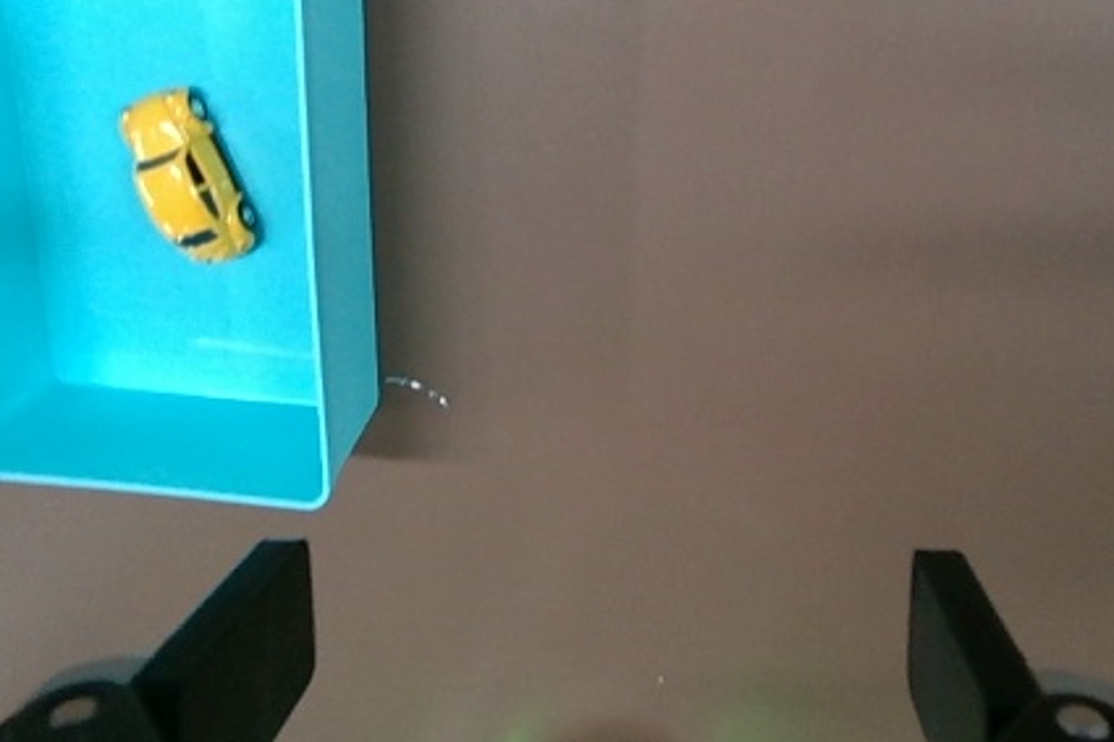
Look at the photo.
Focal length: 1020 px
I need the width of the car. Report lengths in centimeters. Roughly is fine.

5 cm or so.

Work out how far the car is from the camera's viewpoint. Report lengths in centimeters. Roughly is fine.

The camera is 59 cm from the car.

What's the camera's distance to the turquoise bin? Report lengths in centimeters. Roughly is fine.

The camera is 66 cm from the turquoise bin.

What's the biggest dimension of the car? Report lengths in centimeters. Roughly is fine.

Roughly 10 cm at its longest.

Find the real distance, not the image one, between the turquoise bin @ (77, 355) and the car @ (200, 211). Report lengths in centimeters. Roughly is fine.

roughly 17 cm

